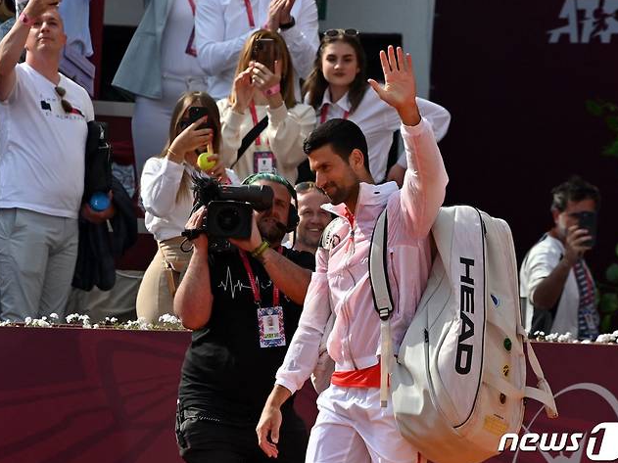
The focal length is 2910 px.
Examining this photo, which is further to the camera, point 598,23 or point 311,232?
point 598,23

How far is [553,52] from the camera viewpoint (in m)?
24.5

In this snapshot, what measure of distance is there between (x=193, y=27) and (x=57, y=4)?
12.4ft

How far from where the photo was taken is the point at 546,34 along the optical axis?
24.5 meters

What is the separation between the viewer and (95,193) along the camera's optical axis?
1727 cm

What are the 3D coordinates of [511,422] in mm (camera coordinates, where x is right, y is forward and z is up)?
(758, 10890, -714)

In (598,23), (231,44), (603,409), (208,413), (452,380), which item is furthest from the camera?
(598,23)

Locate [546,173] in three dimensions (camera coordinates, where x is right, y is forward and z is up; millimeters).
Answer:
(2021, 24733, 491)

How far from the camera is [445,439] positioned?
10.6m

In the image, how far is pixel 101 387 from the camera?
15.0 metres

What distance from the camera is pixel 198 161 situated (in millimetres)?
15610

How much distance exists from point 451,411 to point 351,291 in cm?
94

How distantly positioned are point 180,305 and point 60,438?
2.63 meters

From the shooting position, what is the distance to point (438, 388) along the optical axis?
10539 mm

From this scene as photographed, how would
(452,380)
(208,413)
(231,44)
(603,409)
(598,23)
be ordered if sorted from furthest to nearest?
(598,23)
(231,44)
(603,409)
(208,413)
(452,380)

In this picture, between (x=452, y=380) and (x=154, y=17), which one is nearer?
(x=452, y=380)

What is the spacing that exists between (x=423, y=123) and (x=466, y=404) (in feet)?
3.40

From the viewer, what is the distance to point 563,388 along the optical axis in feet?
49.8

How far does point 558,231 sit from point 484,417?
8.52 meters

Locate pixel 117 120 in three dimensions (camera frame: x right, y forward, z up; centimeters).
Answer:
(-143, 2175, 83)

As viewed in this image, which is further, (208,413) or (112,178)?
(112,178)

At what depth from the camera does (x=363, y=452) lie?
11250mm

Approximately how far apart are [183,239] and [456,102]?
918 cm
